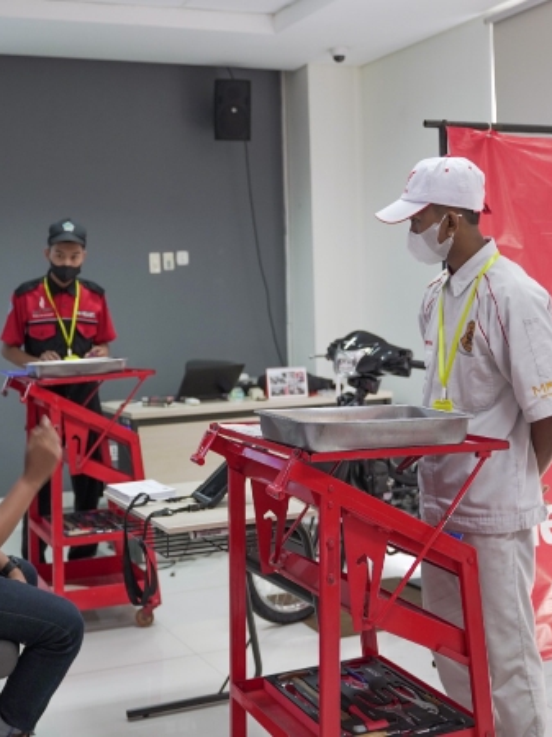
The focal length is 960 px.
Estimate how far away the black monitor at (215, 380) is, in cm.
563.7
